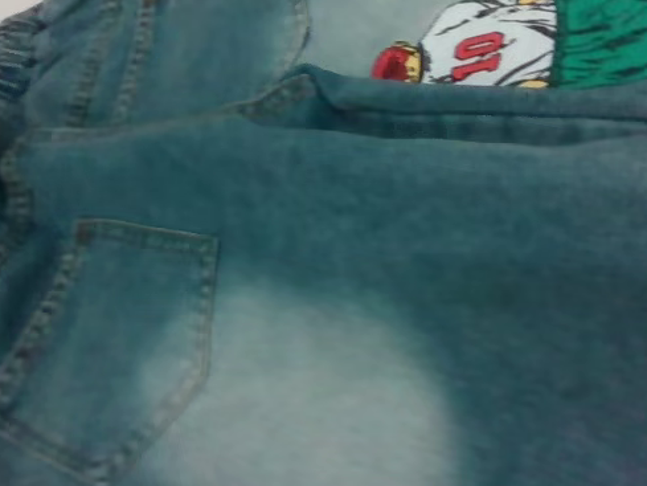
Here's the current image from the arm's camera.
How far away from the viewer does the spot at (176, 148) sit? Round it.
Approximately 36 cm.

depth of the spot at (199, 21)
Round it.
Close to 44 cm.

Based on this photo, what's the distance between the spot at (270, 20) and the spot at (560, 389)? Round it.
Approximately 25 cm.

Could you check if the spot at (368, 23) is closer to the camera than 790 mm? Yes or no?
Yes.

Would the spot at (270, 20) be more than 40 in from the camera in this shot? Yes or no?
No.

